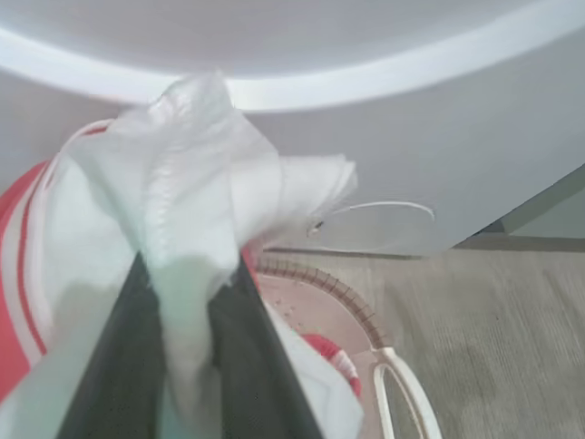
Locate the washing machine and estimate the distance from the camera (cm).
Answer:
(78, 43), 22.0 cm

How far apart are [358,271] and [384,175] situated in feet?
0.673

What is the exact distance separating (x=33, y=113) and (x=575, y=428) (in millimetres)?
587

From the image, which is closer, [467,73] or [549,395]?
[467,73]

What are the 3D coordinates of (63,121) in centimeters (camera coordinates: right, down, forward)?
(-14.0, -6.0, 25.2)

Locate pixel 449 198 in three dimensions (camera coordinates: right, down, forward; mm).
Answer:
(124, -18, 393)

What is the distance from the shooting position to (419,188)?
1.223 ft

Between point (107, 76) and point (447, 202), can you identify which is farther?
point (447, 202)

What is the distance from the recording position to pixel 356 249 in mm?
482

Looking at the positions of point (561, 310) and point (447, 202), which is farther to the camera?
point (561, 310)

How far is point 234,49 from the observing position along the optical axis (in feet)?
0.791

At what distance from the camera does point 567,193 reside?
0.420 metres

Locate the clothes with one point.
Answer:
[188,170]

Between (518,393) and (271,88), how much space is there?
0.434 m

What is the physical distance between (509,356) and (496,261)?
0.368 feet

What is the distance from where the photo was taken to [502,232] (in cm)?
49.3

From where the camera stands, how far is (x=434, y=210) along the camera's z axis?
0.414m

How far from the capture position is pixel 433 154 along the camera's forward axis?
32.9 cm

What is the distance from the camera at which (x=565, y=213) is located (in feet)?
1.492
